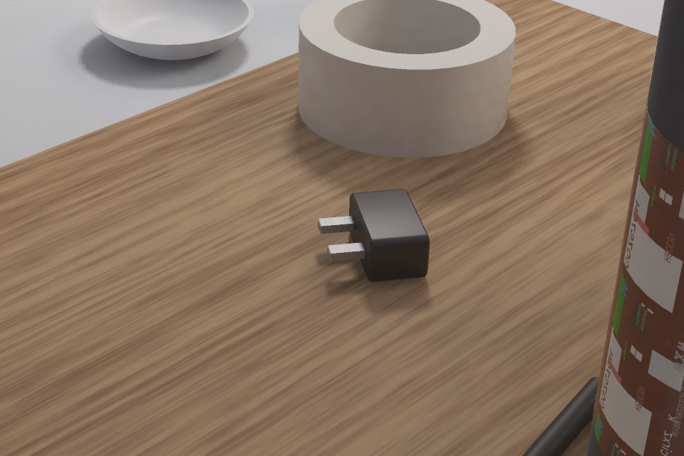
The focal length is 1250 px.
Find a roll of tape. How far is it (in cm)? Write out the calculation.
Position in the image: (402, 85)
Edge pixels: (298, 78), (510, 78)
Size in the image = 510 − 298 = 212 px
True size ≈ 10.8 cm
Depth = focal length × true size / size in the image = 1250 × 10.8 / 212 = 63.7 cm
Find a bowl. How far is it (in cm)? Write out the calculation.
Position in the image: (172, 26)
Edge pixels: (99, 29), (244, 29)
Size in the image = 244 − 99 = 145 px
True size ≈ 8.1 cm
Depth = focal length × true size / size in the image = 1250 × 8.1 / 145 = 69.8 cm
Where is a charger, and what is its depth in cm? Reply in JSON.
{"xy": [382, 236], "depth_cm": 52.1}
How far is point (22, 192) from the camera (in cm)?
58.5
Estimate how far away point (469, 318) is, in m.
0.509
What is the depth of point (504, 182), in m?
0.604
